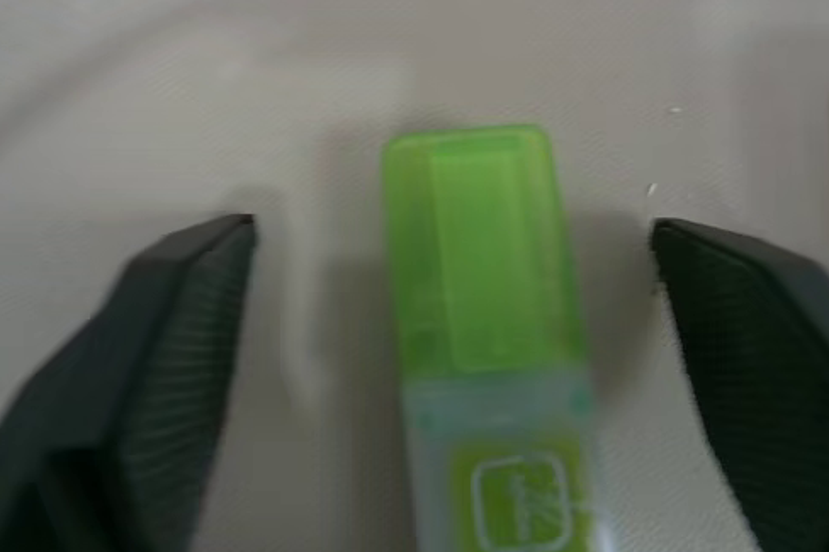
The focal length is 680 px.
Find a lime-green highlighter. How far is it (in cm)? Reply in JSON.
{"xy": [496, 394], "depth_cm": 8.2}
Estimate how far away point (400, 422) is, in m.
0.095
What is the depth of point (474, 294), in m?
0.086
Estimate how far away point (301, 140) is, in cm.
10.6
